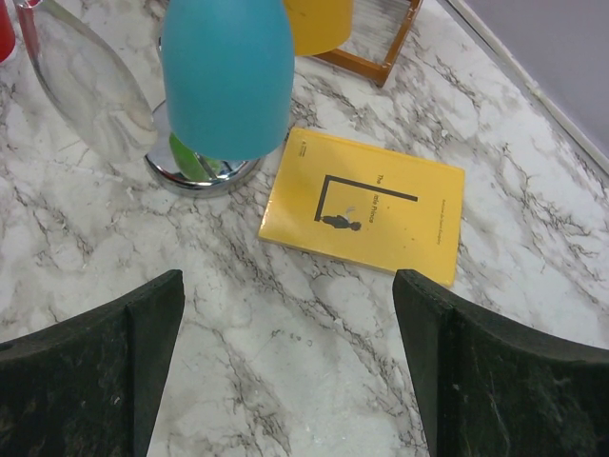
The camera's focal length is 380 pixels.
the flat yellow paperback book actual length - 21.5 centimetres
